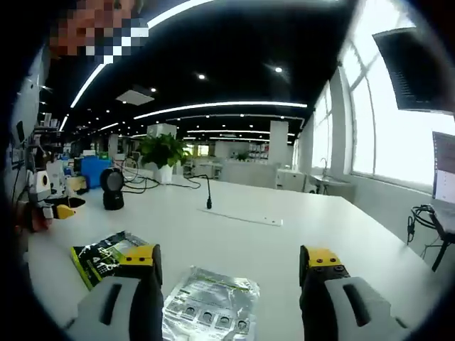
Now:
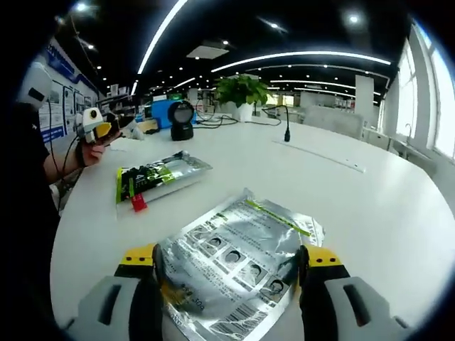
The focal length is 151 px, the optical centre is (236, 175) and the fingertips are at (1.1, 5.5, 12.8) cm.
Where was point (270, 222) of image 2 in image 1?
[219, 289]
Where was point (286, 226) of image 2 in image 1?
[231, 288]
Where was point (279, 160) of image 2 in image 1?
[207, 232]
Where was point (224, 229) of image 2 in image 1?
[191, 300]
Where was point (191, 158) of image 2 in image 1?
[134, 237]
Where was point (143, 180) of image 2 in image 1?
[102, 264]
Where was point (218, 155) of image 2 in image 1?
[154, 230]
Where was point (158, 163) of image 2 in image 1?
[105, 242]
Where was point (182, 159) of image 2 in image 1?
[127, 239]
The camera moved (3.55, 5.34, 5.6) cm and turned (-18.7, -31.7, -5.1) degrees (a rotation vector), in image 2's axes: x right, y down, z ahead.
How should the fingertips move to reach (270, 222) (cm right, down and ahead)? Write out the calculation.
Match in image 1: (219, 289)
Lens distortion: too large to triangulate
Estimated depth ~ 14.4 cm
Right of the camera ~ 3.4 cm
Down from the camera ~ 4.7 cm
From the fingertips = (right, down, depth) - fingertips = (3.4, 4.7, 14.4) - (1.1, 5.5, 12.8) = (2.3, -0.8, 1.6) cm
Between the fingers? no
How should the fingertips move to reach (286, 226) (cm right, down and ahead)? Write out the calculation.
Match in image 1: (231, 288)
Lens distortion: too large to triangulate
Estimated depth ~ 13.8 cm
Right of the camera ~ 5.0 cm
Down from the camera ~ 5.0 cm
From the fingertips = (right, down, depth) - fingertips = (5.0, 5.0, 13.8) - (1.1, 5.5, 12.8) = (3.9, -0.5, 1.0) cm
Between the fingers? maybe
